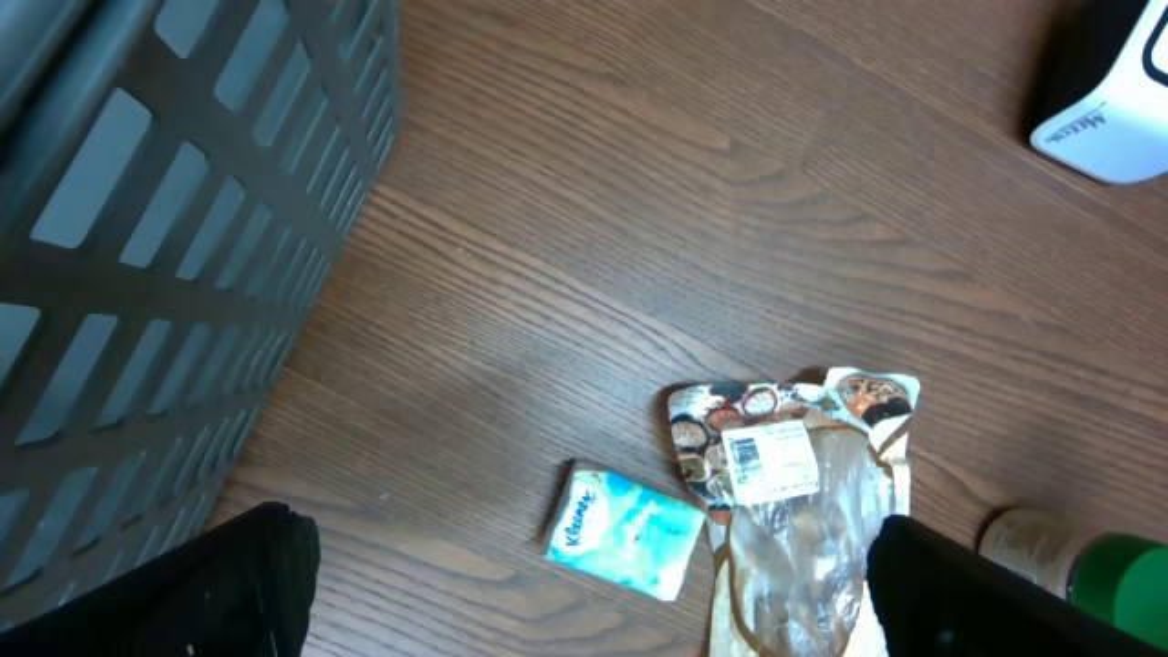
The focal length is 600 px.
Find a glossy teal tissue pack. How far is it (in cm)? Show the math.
Pixel: (623, 530)
Opposite edges: (557, 507), (689, 554)
Apparent size = √((689 − 557)² + (554 − 507)²) = 140 px
Actual size ≈ 7.6 cm
Distance from the camera = focal length × actual size ÷ apparent size = 600 × 7.6 ÷ 140 = 32.6 cm
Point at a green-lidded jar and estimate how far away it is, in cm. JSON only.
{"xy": [1101, 568], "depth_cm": 30.5}
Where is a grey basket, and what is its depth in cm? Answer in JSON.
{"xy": [201, 110], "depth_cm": 12.5}
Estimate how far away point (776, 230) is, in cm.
36.7
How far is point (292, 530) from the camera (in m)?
0.095
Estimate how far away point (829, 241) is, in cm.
37.3
